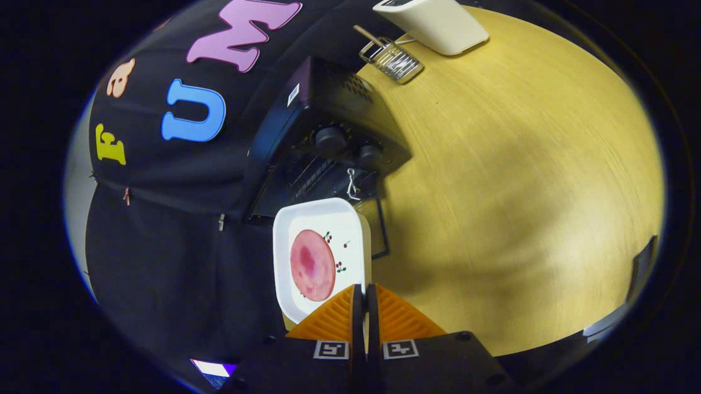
Going by depth from the camera, is the spot at (342, 115) the nearer one relative to the spot at (423, 153)? Reply YES or NO. YES.
closer one? the toaster oven at (318, 138) / the spot at (387, 240) The toaster oven at (318, 138).
Please report the distance between the lens and the spot at (508, 221). [centimeters] About 18.8 centimeters.
how far between the toaster oven at (318, 138) and the spot at (233, 224)
[centimeters] About 108.7 centimeters.
